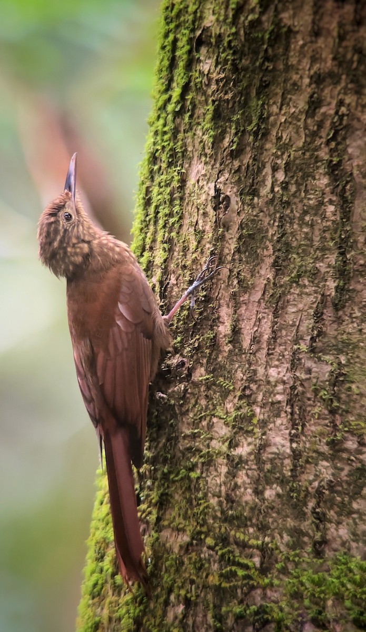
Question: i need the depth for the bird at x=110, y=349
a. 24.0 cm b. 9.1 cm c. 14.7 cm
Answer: a

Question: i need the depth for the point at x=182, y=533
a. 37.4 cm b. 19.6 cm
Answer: b

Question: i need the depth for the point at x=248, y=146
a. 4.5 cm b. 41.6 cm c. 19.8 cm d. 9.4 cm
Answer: c

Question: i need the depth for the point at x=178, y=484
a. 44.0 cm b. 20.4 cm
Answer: b

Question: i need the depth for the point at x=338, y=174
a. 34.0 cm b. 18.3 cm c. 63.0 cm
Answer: b

